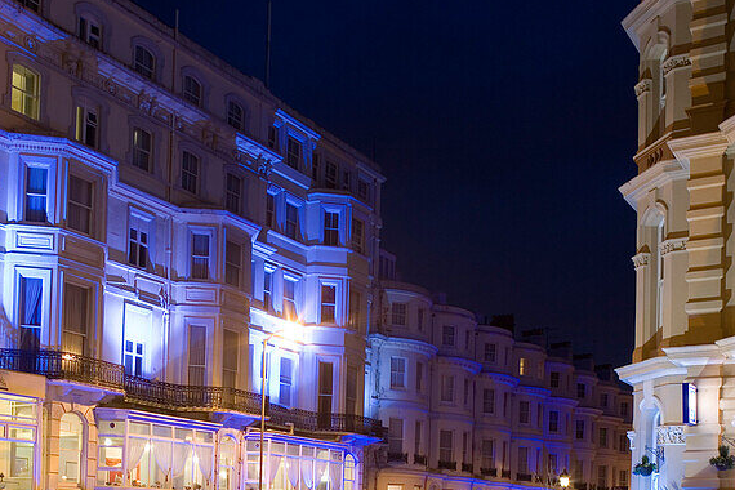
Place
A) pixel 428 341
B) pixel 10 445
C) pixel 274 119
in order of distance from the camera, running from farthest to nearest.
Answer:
1. pixel 428 341
2. pixel 274 119
3. pixel 10 445

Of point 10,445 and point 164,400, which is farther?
point 164,400

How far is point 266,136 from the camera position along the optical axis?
5659 centimetres

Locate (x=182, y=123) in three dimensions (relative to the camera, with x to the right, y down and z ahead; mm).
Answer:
(-7753, -5102, 50414)

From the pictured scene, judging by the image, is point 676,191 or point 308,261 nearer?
point 676,191

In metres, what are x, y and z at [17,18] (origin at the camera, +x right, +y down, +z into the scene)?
(-12.16, -7.86, 41.26)

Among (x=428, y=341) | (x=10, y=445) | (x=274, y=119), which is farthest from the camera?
(x=428, y=341)

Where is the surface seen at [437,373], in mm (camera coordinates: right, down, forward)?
(4063, 7503, 72273)

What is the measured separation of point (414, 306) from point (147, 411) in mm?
27611

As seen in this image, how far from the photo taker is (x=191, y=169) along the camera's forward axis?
51170 mm

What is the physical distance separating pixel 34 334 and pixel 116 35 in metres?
13.0

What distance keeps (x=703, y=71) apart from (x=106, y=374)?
2416cm

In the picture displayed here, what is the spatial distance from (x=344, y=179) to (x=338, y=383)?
11.8 meters

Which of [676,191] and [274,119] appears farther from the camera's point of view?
[274,119]

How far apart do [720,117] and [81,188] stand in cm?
2351

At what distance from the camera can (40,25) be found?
42099 mm

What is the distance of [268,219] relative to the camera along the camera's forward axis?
5637 centimetres

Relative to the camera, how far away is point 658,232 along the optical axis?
1239 inches

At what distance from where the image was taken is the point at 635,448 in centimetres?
3133

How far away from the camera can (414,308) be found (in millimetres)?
70504

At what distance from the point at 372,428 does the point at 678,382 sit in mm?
32029

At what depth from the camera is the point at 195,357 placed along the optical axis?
1944 inches

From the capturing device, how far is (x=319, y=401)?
5736 centimetres
